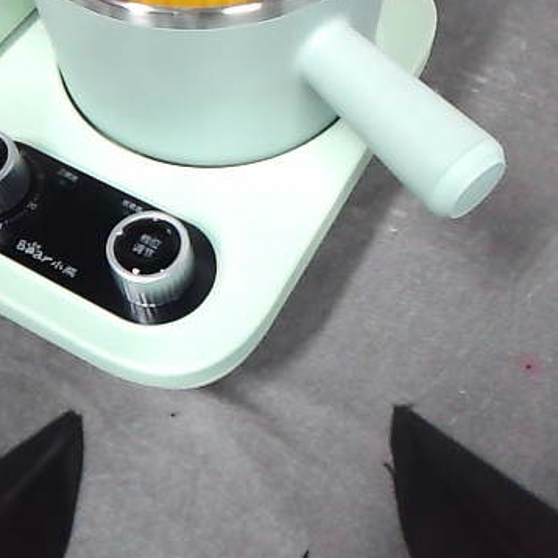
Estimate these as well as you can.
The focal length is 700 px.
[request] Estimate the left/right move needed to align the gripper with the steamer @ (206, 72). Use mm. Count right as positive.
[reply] -11
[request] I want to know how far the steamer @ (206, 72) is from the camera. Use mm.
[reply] 260
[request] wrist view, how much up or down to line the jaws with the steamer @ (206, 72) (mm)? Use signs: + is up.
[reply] +44
